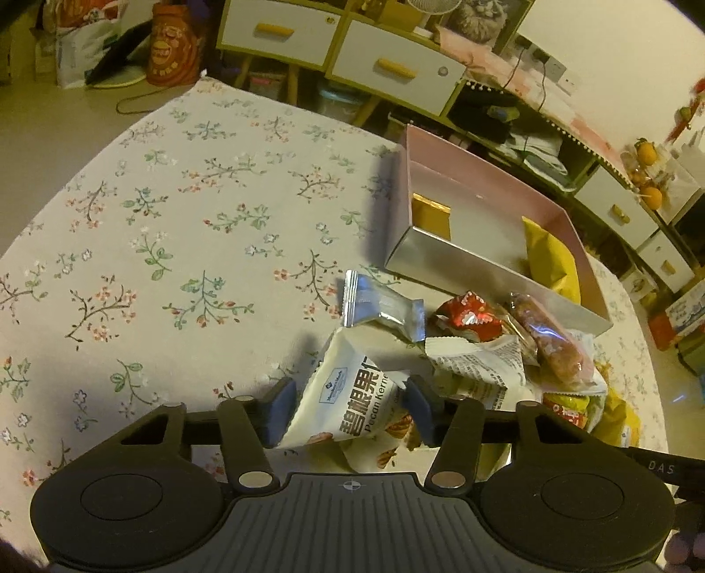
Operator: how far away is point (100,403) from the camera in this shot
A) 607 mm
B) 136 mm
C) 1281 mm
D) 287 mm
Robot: B
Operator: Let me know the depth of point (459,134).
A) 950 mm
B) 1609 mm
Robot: A
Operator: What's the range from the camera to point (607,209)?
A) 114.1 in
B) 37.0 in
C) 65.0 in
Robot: B
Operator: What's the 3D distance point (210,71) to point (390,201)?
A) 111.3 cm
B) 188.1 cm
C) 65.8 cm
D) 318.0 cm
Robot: A
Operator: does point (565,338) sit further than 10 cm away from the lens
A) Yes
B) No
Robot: A
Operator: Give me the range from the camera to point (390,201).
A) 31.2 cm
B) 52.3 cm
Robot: A
